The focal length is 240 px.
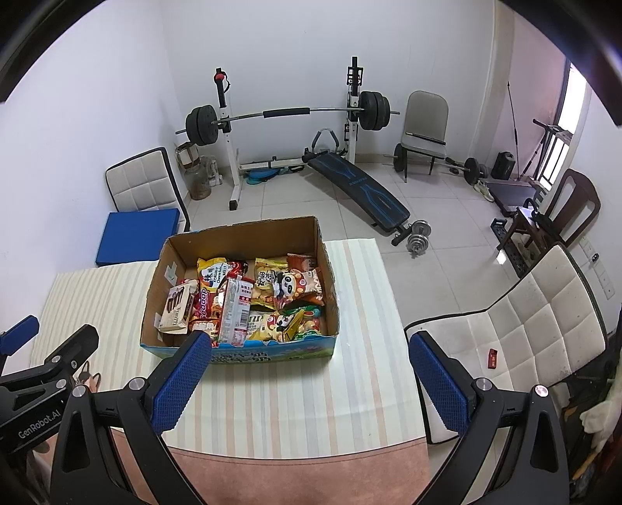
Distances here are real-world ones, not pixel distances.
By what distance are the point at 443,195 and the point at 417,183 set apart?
25.4 cm

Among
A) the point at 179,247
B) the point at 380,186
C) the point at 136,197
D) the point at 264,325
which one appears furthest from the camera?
the point at 380,186

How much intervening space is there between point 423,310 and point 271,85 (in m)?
1.840

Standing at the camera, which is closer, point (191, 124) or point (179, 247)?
point (179, 247)

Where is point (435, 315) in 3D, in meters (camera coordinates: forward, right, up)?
(1.158, 0.677, -0.291)

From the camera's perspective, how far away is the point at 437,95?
1359mm

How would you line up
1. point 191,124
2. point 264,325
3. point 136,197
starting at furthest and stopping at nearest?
point 191,124, point 136,197, point 264,325

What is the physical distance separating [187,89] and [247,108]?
544 mm

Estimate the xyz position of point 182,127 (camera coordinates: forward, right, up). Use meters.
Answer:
(1.562, -1.064, 1.117)

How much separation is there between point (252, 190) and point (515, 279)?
2149 millimetres

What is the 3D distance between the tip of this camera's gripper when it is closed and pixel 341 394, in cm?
29.5

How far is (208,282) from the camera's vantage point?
0.447 m

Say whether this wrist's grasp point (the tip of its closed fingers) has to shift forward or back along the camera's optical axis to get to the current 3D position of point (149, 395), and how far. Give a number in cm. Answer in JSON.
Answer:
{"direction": "back", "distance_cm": 6.9}

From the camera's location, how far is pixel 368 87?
4.862 ft

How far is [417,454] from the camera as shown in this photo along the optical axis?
0.891 ft

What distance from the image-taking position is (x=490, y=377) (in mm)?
557

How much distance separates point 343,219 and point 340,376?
53.29 inches

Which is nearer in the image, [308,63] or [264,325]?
[264,325]

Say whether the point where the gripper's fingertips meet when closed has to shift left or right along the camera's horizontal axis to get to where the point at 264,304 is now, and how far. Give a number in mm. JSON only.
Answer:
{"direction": "left", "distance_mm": 84}

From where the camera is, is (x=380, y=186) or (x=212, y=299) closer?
(x=212, y=299)

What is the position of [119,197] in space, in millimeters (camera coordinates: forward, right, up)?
(894, -965, 325)

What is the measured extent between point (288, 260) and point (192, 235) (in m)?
0.210

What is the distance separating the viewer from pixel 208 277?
0.456 metres

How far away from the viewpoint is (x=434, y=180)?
6.326 feet

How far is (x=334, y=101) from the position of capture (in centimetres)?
156.8

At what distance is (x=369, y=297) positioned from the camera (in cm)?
47.0

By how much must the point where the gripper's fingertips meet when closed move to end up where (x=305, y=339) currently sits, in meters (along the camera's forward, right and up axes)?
(0.180, -0.008, -0.066)
